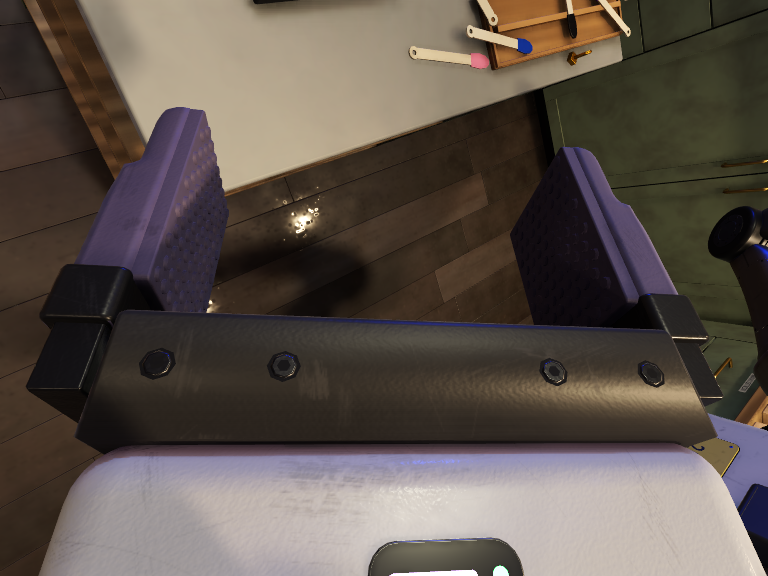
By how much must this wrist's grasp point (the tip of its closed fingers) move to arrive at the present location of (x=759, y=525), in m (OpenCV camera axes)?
(0.327, 0.239, 0.240)

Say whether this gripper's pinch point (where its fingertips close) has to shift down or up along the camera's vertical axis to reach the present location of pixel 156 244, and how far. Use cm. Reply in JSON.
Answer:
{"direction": "down", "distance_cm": 2.4}

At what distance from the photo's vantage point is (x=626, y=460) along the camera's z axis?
63 millimetres

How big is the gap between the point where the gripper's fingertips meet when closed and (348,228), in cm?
130.5

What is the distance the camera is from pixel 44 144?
3.198ft

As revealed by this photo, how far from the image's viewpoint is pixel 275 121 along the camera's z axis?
16.66 inches

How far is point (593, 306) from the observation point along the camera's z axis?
10.1cm

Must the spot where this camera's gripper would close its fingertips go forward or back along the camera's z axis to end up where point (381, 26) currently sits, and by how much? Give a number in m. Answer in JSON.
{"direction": "forward", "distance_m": 0.349}

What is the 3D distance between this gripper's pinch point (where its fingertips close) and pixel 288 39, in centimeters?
37.8

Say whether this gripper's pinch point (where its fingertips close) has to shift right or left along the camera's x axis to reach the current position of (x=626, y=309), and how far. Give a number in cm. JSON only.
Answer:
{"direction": "right", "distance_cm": 5.3}

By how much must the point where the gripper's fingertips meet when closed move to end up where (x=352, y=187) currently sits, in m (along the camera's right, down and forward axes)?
(-0.105, -0.304, 1.280)

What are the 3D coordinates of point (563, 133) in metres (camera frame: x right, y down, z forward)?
(0.735, -0.633, 1.727)

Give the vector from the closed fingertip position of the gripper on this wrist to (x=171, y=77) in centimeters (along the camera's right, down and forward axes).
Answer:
(-18.7, -15.3, 24.4)

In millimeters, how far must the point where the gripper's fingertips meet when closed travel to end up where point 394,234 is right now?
1399

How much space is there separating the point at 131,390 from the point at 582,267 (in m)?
0.098

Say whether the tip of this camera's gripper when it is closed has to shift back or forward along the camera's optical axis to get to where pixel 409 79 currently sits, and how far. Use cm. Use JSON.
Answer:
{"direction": "forward", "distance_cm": 37.5}

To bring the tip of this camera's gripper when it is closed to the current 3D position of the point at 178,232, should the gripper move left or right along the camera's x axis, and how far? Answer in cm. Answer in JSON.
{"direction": "left", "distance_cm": 4.3}

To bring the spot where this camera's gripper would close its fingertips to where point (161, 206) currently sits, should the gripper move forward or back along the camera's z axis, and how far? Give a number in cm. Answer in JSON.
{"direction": "back", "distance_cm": 4.2}

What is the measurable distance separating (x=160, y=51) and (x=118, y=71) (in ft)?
0.130

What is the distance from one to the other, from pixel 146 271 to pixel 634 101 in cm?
179.0
